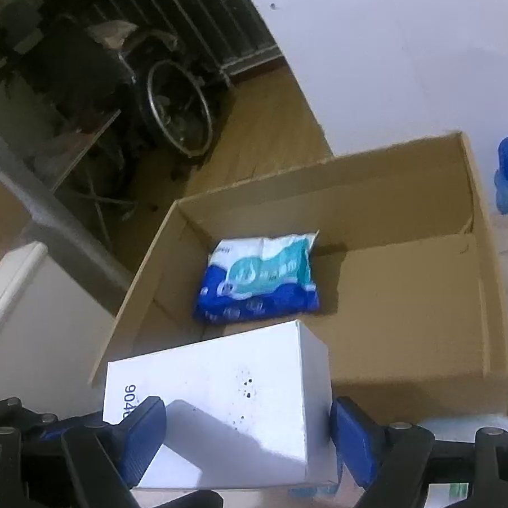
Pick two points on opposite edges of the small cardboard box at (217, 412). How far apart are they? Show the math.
Actual size ≈ 4.8 cm
Edges: (212, 339), (224, 489)
Size in pixels = √((224 − 212)² + (489 − 339)²) = 150 px
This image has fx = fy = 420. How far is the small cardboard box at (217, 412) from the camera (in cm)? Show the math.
Depth = focal length × actual size ÷ size in pixels = 420 × 4.8 ÷ 150 = 13.4 cm
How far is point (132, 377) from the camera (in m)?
0.155
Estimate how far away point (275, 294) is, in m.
0.376
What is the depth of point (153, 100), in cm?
153.8
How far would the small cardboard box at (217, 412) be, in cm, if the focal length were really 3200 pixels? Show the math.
Depth = focal length × actual size ÷ size in pixels = 3200 × 4.8 ÷ 150 = 102.4 cm
